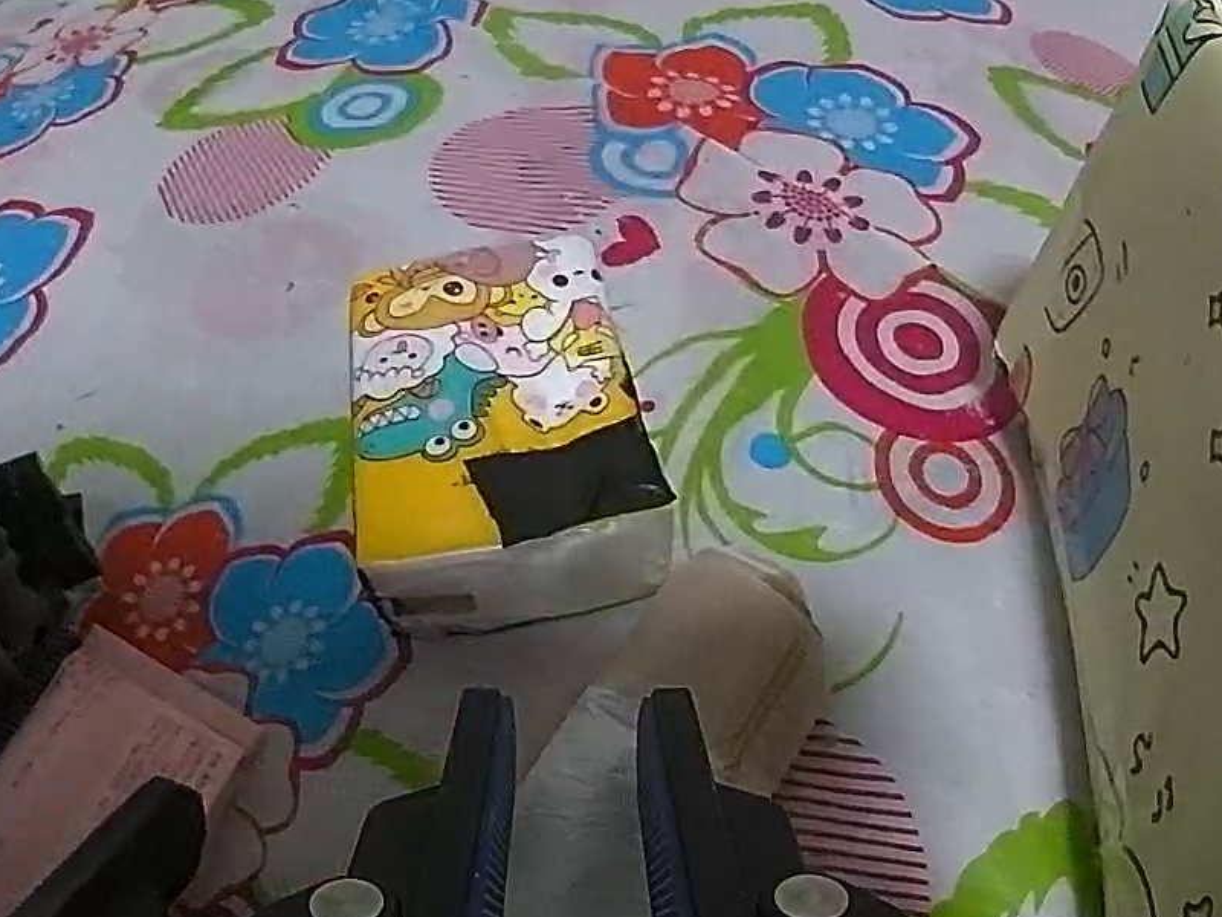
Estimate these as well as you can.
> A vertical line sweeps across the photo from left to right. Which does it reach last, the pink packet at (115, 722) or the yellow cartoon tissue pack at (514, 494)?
the yellow cartoon tissue pack
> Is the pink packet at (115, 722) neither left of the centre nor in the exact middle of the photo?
no
